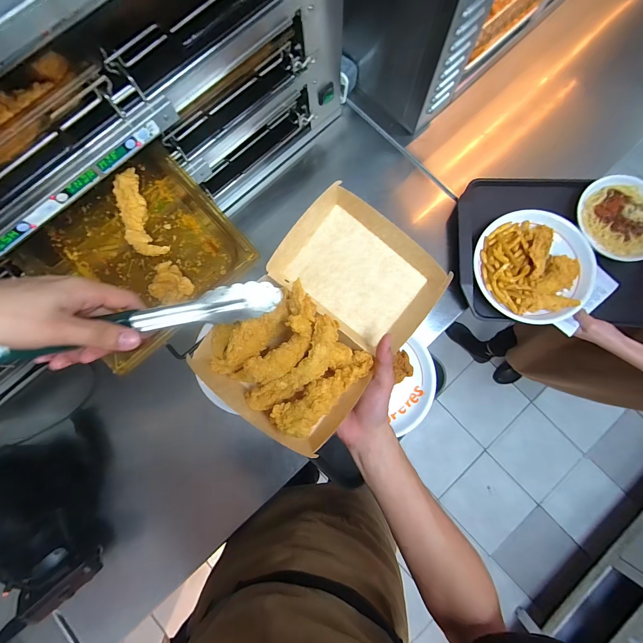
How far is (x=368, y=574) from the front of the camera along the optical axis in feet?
1.520

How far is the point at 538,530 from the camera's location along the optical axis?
51.23 inches

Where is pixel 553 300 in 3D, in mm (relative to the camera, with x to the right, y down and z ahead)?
(434, -39, 581)

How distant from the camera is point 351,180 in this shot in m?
0.813

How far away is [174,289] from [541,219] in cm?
70.3

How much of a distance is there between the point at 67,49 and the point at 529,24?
886 mm

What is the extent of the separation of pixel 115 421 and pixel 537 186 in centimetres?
94.2

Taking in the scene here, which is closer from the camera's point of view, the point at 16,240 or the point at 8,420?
the point at 16,240

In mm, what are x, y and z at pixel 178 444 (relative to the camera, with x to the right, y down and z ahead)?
(-290, 250, 632)

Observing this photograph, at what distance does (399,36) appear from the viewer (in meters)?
0.649

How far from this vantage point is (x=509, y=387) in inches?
53.79

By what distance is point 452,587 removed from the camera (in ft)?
1.118

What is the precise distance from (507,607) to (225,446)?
1.389m

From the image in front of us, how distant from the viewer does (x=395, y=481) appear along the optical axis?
1.158 ft

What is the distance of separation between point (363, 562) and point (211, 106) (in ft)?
2.471

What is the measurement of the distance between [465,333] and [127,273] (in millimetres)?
1324

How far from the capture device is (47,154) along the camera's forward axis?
15.07 inches

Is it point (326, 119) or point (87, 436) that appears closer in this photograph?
point (87, 436)

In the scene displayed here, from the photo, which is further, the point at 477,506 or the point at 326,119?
the point at 477,506

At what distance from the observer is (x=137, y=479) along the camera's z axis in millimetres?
607

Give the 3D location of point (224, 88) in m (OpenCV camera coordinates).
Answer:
(-0.151, -0.361, 0.482)

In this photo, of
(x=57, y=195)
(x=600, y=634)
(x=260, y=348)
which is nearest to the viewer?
(x=260, y=348)

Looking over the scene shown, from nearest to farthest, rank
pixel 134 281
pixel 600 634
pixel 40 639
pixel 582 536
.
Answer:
pixel 134 281
pixel 40 639
pixel 600 634
pixel 582 536
